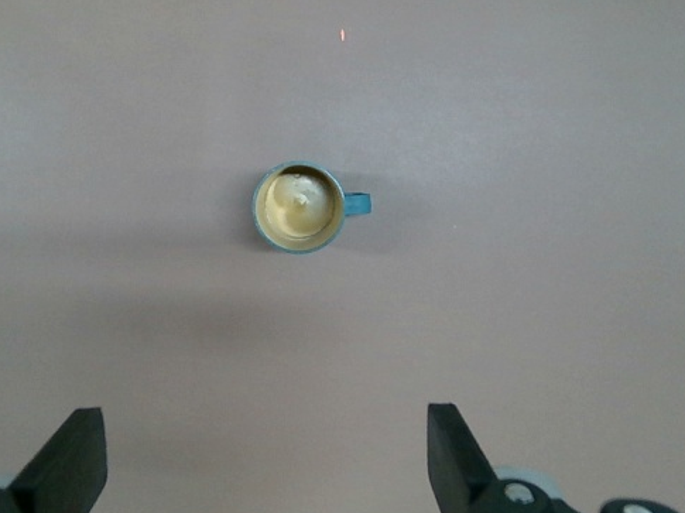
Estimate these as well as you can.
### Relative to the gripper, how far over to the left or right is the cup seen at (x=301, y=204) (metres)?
0.013 m to the right to line up with the cup seen at (x=301, y=204).

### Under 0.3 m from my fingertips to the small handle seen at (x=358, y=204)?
no

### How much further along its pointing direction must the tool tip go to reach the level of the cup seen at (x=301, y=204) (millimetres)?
402 mm along the approach axis.

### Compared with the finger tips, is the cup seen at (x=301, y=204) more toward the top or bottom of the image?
The cup seen at (x=301, y=204) is closer to the top edge than the finger tips.

